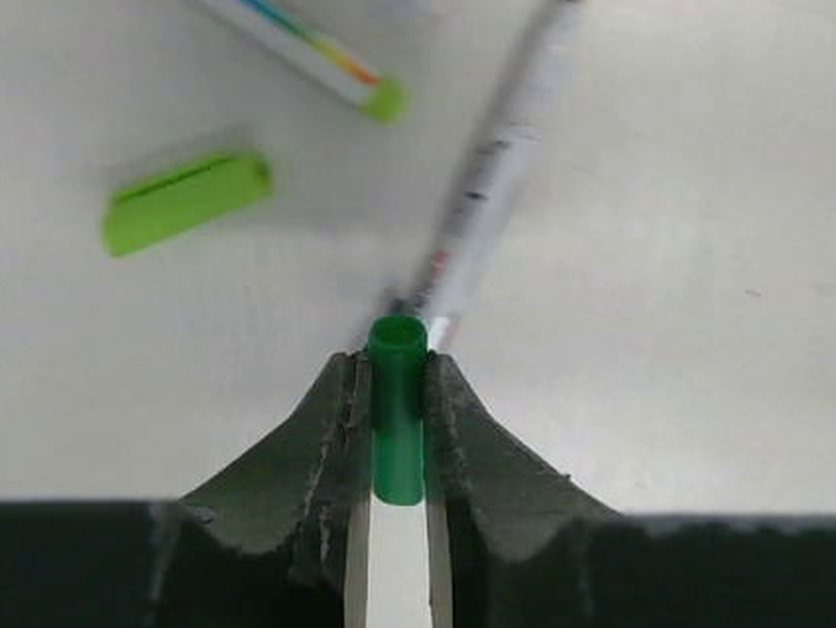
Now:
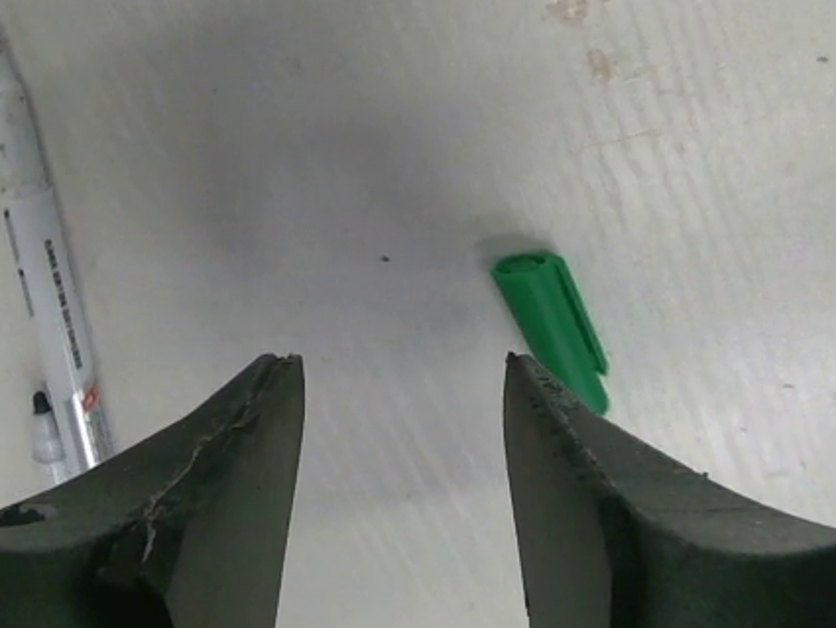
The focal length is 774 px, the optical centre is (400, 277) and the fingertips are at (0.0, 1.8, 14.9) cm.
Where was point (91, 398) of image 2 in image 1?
[454, 324]
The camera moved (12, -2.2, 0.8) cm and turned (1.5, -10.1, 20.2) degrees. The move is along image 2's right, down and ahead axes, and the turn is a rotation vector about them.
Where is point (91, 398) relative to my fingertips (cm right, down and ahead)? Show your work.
Match in image 1: (454, 324)
Lens distortion: small
Corrected for the turn = (454, 324) rotated by (-1.5, 10.1, -20.2) degrees = (609, 299)
Disparity in x = 609 - 91 = 518 px
Pixels from centre = 609 - 400 = 209 px
Depth = (focal length * move right - pixels from centre * move ahead) / disparity = (774 * 12 - 209 * 0.8) / 518 = (9288 - 167.2) / 518 = 9120.8 / 518 = 17.6 cm
Right of the camera = (x - centre x) * depth / focal length = (91 - 400) * 17.6 / 774 = -7.0 cm
Down from the camera = (y - centre y) * depth / focal length = (398 - 277) * 17.6 / 774 = 2.8 cm
From the fingertips = (right, down, depth) - fingertips = (-7.0, 2.8, 17.6) - (0.0, 1.8, 14.9) = (-7.0, 1.0, 2.7) cm
Between the fingers? no
